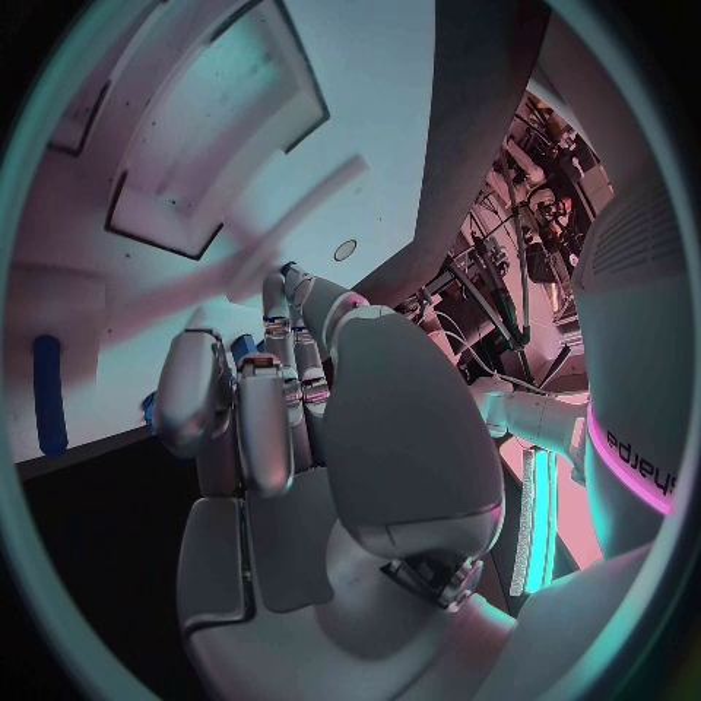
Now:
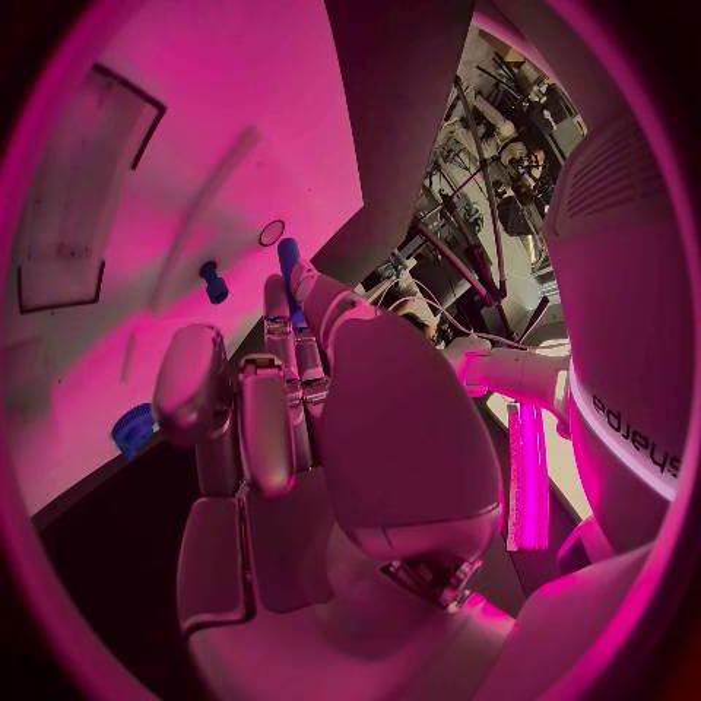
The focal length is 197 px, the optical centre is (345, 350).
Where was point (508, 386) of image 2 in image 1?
[527, 430]
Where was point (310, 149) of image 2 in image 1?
[390, 186]
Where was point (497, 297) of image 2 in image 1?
[520, 342]
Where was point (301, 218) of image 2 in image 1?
[368, 242]
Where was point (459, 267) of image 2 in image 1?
[485, 308]
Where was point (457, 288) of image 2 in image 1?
[482, 328]
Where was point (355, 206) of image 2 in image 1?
[406, 241]
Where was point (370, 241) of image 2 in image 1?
[408, 274]
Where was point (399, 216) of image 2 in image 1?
[436, 254]
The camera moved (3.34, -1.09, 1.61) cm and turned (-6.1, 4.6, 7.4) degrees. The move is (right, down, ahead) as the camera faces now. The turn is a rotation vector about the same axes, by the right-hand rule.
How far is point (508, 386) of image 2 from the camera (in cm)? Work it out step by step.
Same point in image 1: (527, 430)
Lens distortion: too large to triangulate
Estimated depth ≈ 33.3 cm
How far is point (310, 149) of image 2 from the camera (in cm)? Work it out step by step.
Same point in image 1: (390, 186)
Lens distortion: too large to triangulate
Estimated depth ≈ 10.2 cm
